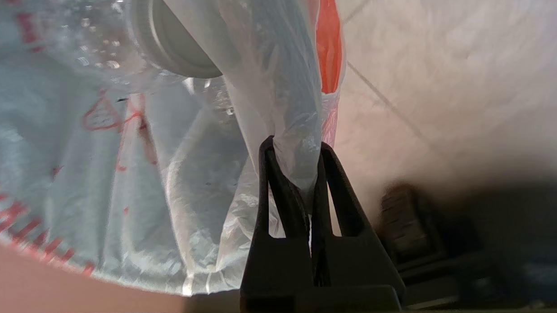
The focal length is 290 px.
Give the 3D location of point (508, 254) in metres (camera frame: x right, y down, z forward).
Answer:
(0.283, 0.121, 0.355)

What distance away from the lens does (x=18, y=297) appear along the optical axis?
19.90 inches

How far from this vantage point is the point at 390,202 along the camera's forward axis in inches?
20.28

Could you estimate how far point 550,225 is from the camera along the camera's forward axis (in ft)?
1.336

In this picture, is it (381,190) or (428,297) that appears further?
(381,190)

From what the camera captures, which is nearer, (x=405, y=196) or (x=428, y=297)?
(x=428, y=297)

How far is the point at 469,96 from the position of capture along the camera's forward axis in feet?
1.340

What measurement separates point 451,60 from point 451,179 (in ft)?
0.780

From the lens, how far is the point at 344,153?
0.496 meters

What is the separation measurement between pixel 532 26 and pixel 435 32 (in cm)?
10.8

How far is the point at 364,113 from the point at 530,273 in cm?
27.8

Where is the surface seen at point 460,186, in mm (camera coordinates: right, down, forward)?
(335, 56, 534)

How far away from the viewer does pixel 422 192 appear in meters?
0.550

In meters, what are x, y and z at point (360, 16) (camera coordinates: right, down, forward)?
(0.100, -0.170, 0.354)

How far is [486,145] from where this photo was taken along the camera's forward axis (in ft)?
1.522

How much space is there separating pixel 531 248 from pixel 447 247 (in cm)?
9.4

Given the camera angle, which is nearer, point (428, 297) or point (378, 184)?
point (428, 297)

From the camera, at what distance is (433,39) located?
1.190ft

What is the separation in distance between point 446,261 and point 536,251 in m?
0.100

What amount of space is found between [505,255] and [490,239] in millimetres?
40

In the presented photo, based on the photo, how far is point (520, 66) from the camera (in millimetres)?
375
